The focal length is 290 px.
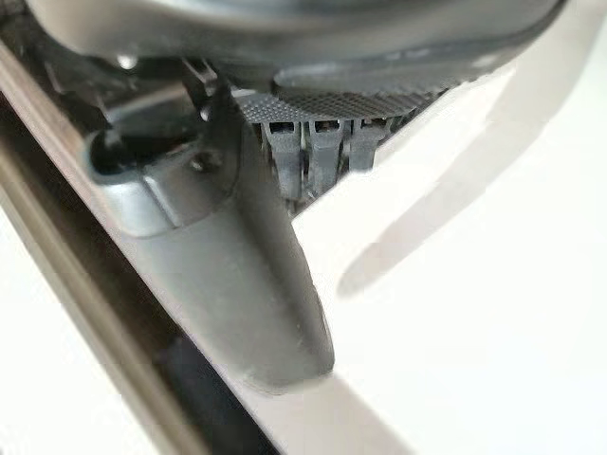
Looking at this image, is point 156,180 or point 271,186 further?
point 271,186

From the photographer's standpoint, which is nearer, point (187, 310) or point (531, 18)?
point (531, 18)

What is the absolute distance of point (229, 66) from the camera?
0.053 m

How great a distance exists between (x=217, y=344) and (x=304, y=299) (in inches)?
1.02

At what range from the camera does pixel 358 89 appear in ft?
0.195

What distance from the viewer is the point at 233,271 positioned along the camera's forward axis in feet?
0.205

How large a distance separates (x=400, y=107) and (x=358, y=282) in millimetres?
104

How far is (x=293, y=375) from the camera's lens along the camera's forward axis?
0.091m

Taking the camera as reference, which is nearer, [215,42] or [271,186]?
[215,42]

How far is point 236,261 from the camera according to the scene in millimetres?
62

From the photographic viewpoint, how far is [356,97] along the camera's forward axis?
0.070 m

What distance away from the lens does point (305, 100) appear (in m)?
0.072

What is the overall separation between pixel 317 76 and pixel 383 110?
31 mm

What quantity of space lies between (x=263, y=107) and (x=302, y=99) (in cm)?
1.6

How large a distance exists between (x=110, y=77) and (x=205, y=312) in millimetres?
49

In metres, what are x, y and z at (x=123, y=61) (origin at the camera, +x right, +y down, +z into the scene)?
(-0.030, -0.029, 0.048)

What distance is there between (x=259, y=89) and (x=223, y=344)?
63mm

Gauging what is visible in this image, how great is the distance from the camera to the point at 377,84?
0.058 metres

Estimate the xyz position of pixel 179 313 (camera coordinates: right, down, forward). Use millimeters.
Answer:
(-30, 19, 69)

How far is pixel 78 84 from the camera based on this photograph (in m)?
0.054

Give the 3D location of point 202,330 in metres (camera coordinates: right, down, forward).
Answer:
(-0.025, 0.023, 0.071)
